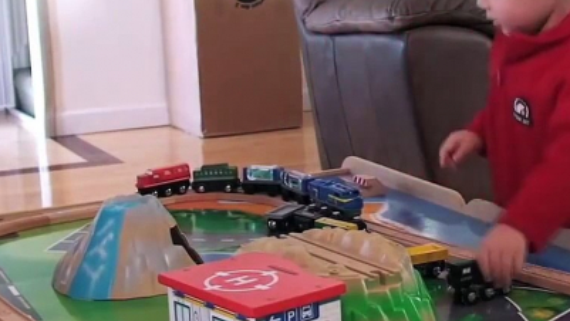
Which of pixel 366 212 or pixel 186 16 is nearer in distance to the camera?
pixel 366 212

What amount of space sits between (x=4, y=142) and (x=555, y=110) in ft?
10.2

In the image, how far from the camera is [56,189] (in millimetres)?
3143

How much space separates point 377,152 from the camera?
8.52 ft

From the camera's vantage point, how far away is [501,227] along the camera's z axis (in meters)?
1.03

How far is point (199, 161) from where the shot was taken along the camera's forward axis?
137 inches

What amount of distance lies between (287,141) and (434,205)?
2420 mm

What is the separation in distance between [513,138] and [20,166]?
253 centimetres

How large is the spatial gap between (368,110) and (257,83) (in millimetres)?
1447

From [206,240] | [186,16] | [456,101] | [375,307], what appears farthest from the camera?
[186,16]

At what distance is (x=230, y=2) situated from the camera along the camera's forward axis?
154 inches

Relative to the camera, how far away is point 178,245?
1.12m

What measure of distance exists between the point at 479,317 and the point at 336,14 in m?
1.74

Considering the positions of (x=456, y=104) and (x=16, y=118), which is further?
(x=16, y=118)

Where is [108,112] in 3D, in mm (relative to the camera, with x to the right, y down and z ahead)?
(-687, -187, 4161)

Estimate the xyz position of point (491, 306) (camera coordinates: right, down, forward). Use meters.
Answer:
(0.20, 0.14, 1.00)

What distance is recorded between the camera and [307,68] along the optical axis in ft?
9.43

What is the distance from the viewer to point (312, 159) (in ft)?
11.2

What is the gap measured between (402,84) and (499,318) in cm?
151

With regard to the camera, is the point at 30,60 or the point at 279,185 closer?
the point at 279,185

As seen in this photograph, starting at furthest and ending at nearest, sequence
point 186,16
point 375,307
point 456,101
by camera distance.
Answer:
point 186,16, point 456,101, point 375,307

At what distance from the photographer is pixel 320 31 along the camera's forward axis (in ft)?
8.93

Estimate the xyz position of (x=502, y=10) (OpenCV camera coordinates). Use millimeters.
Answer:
(248, -171, 1185)
